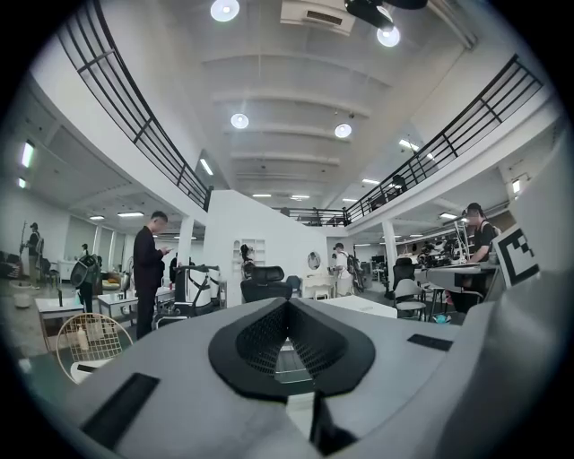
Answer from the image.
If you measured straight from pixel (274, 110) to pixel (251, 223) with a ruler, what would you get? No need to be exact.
419 cm

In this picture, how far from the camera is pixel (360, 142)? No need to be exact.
474 cm

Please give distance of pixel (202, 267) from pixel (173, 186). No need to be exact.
199 cm

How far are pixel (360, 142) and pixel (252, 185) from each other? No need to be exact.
611 cm

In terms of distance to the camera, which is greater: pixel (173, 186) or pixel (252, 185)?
Pixel (252, 185)

